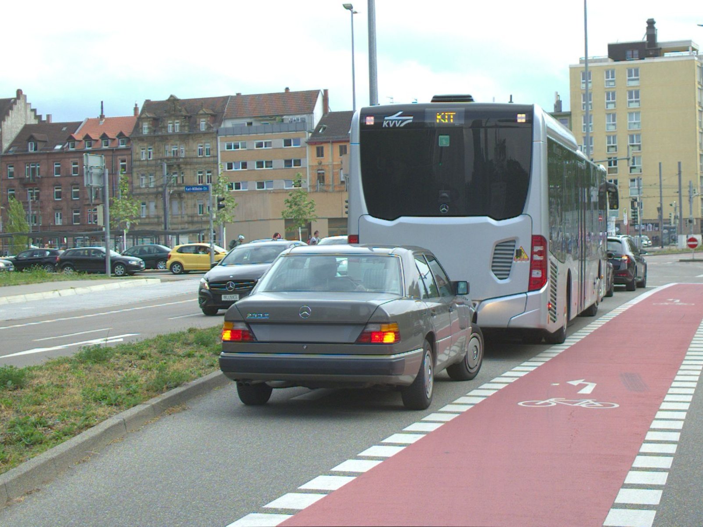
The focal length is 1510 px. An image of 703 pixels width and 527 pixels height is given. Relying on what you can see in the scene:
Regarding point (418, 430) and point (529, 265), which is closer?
point (418, 430)

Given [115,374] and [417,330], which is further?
[115,374]

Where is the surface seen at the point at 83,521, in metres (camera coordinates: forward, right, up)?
(8.05, -1.43, -1.37)

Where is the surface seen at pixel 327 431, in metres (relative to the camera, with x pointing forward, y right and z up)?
(11.83, -0.18, -1.31)

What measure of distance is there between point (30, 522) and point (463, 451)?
12.0 feet

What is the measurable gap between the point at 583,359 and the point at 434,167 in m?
3.02

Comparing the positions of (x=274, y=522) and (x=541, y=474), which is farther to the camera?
(x=541, y=474)

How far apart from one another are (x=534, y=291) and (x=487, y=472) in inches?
344

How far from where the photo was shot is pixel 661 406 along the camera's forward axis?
13703 millimetres

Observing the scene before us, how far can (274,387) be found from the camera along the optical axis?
1329cm

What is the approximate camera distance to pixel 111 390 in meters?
14.3

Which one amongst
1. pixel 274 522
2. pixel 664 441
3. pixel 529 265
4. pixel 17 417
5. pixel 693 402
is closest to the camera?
pixel 274 522

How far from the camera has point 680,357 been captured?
1933 cm

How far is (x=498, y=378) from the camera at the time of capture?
1632cm

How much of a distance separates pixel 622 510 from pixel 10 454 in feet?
13.1

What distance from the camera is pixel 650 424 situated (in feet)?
40.7

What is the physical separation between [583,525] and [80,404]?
19.6ft

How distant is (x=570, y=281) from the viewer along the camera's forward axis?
19.6 m

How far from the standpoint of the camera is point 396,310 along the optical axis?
483 inches

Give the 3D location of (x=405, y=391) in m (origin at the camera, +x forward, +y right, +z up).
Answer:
(13.11, 0.47, -1.11)

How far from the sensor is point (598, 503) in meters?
8.62

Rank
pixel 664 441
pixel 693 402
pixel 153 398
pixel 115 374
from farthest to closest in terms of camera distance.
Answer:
pixel 115 374, pixel 693 402, pixel 153 398, pixel 664 441

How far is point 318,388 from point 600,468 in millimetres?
3120
